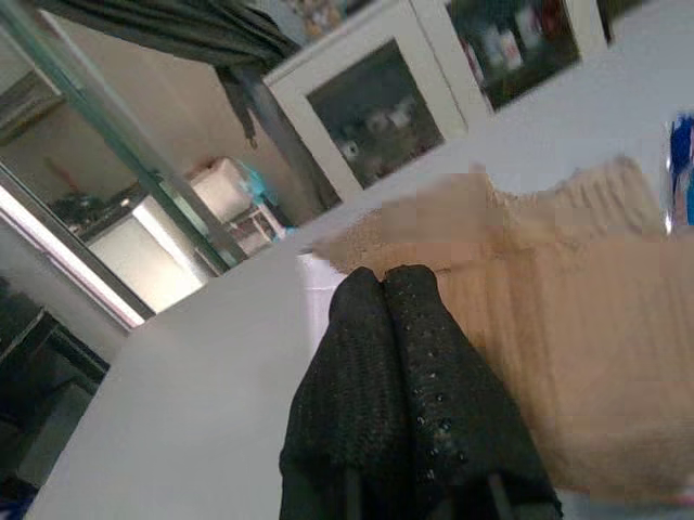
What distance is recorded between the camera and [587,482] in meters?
0.084

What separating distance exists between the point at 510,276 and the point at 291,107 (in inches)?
36.24

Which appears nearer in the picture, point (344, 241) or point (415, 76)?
point (344, 241)

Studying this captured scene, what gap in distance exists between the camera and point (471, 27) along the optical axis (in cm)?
94.5

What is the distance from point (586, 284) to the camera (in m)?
0.104

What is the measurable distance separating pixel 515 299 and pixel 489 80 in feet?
3.371

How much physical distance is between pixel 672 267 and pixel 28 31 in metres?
1.459

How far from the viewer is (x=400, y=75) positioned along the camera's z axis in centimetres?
96.1

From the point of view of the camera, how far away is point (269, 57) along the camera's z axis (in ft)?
3.749

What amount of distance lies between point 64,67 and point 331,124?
29.73 inches

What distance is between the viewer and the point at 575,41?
0.957 metres

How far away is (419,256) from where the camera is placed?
0.123 m

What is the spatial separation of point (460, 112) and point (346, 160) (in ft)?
0.922

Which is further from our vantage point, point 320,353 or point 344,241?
point 344,241

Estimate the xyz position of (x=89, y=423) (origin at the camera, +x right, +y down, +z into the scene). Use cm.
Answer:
(-31.0, 19.5, 52.5)

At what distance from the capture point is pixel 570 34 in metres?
0.951

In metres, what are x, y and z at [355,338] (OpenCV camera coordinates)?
(0.001, 0.012, 0.068)

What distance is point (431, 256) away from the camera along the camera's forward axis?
124 mm

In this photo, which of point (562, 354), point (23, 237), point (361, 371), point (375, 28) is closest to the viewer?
point (361, 371)

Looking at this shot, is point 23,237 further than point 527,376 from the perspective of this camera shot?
Yes

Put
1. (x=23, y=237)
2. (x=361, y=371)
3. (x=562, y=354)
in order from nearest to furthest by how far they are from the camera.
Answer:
(x=361, y=371), (x=562, y=354), (x=23, y=237)

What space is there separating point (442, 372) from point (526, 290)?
5.7 cm

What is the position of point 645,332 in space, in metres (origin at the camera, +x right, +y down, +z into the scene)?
(0.063, 0.015, 0.093)
